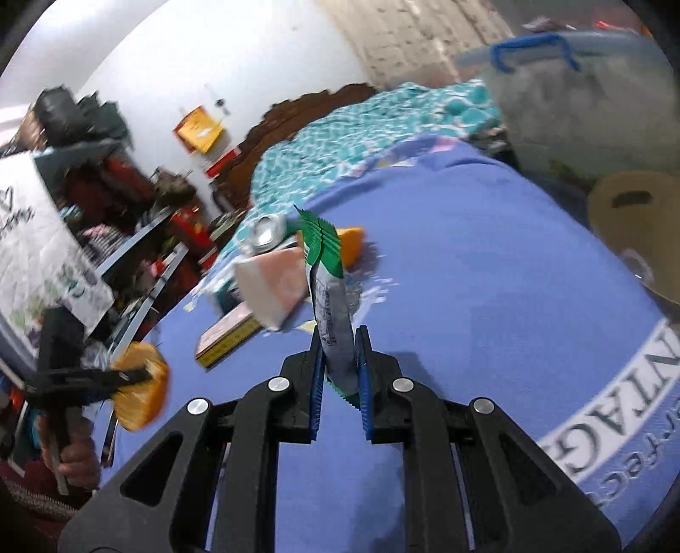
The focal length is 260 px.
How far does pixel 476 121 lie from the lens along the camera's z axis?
0.468 m

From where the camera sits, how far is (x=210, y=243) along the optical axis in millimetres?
1998

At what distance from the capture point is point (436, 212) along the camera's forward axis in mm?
304

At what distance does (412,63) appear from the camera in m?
1.268

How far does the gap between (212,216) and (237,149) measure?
0.672 meters

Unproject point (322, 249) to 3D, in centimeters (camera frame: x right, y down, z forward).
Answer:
(-0.6, -0.9, 9.3)

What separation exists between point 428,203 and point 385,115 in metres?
1.443

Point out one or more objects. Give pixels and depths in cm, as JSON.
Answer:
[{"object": "green wrapper", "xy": [330, 298], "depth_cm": 8.8}]

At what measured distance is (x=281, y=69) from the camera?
177.3cm

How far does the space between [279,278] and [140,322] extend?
1.385m

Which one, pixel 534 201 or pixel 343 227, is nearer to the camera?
pixel 534 201

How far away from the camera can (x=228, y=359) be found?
0.307 m

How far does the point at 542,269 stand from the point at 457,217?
131 mm

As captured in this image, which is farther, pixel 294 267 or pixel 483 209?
pixel 294 267

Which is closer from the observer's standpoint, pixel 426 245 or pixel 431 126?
pixel 426 245

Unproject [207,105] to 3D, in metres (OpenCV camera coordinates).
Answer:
(-1.206, -1.530, 1.784)

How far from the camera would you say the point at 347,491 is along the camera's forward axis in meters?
0.120

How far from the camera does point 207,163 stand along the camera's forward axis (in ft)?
6.687
